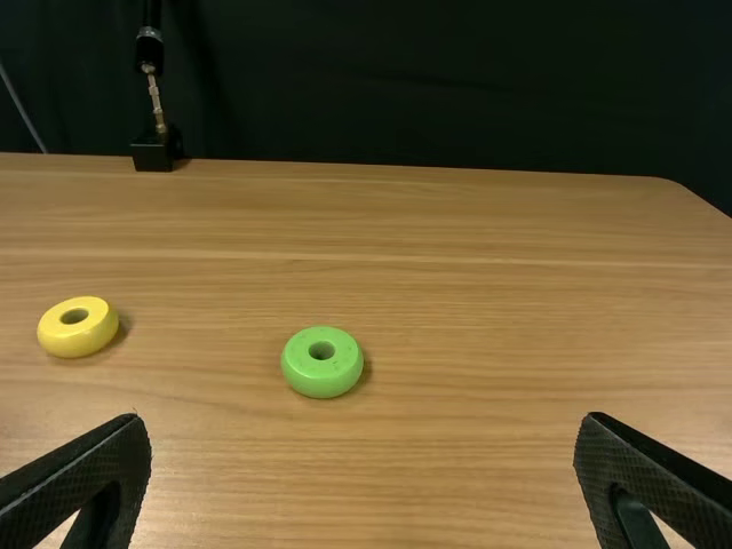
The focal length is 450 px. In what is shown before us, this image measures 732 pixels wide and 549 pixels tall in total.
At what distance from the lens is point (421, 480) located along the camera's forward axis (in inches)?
9.46

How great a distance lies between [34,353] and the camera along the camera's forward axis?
301 millimetres

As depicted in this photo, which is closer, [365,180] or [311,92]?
[365,180]

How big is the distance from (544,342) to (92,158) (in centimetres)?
58.5

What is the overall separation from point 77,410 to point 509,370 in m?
0.279

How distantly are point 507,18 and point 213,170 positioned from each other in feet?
1.388

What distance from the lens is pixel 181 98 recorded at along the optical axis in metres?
0.642

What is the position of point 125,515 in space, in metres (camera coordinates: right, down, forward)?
(-0.046, 0.047, 0.086)

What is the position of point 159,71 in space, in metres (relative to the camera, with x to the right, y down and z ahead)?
(-0.244, -0.252, 0.540)

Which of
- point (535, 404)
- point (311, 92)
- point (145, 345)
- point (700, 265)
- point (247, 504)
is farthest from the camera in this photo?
point (311, 92)

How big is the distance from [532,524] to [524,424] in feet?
0.203

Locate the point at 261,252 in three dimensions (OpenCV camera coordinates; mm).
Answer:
(-91, -23, 416)

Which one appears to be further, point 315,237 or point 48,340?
point 315,237

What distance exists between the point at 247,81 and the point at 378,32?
0.193 m

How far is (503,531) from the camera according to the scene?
0.723 ft

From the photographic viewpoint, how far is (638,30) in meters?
0.563

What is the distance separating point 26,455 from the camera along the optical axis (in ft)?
0.791

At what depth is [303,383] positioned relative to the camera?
27.3cm

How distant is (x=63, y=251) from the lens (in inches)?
15.88

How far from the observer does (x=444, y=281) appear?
39.1 centimetres

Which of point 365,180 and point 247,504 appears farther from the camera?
point 365,180

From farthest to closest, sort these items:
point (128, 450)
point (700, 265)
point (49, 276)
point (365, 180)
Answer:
point (365, 180), point (700, 265), point (49, 276), point (128, 450)

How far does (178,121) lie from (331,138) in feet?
0.753
